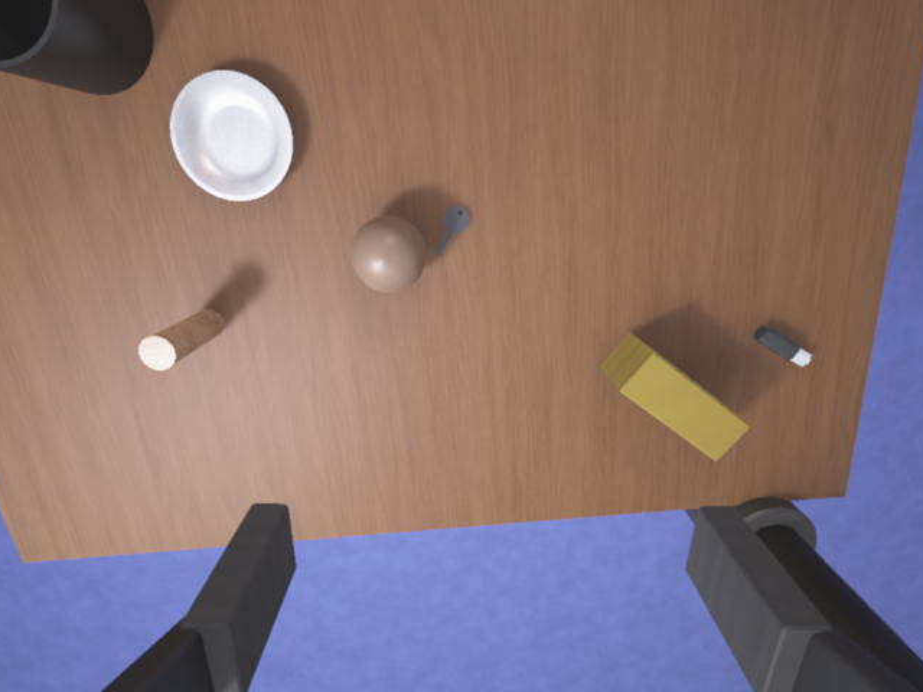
Prompt: Checking: how far is the ball at (x=388, y=254) from my camera right now?
[A] 62.9 centimeters [B] 207.7 centimeters [C] 34.6 centimeters [D] 114.3 centimeters
Response: [C] 34.6 centimeters

Prompt: Checking: how far is the block at (x=672, y=397) from my camera right now?
[A] 38.2 centimeters [B] 11.9 centimeters [C] 25.9 centimeters [D] 17.6 centimeters
Response: [A] 38.2 centimeters

Prompt: Checking: how far is the bowl at (x=231, y=134) from my camera right now?
[A] 36.9 centimeters [B] 80.0 centimeters
Response: [A] 36.9 centimeters

Prompt: Checking: how far is the key at (x=453, y=224) from my camera right now?
[A] 39.2 centimeters [B] 23.0 centimeters [C] 13.5 centimeters
Response: [A] 39.2 centimeters

